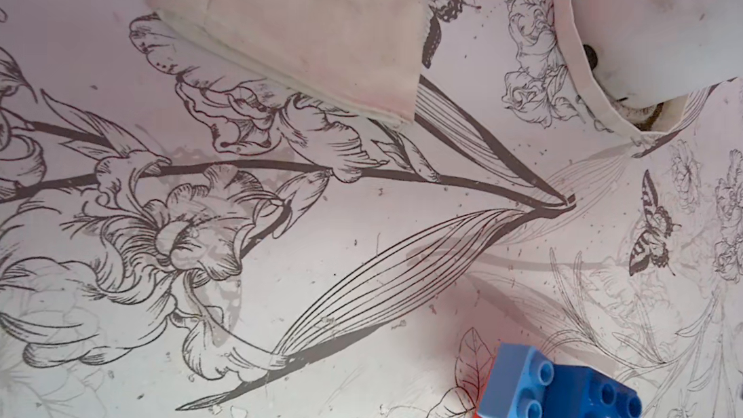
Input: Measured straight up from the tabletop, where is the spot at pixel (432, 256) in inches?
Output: 0.0 inches.
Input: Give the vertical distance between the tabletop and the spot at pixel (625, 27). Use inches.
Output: 1.8 inches.
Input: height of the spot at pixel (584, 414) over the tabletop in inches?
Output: 3.7 inches.
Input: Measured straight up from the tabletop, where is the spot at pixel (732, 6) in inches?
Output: 4.3 inches.
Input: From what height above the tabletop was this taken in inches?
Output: 8.7 inches.
